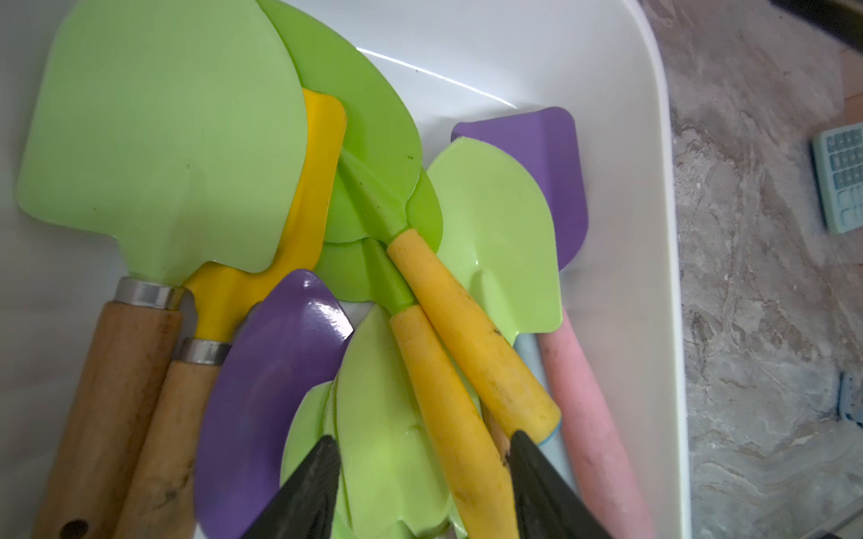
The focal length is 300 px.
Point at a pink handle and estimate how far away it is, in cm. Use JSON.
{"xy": [609, 489], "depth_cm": 12.8}
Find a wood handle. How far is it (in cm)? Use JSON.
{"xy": [133, 343], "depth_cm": 10.0}
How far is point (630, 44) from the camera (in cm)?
13.7
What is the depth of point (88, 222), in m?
0.098
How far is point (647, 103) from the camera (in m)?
0.139
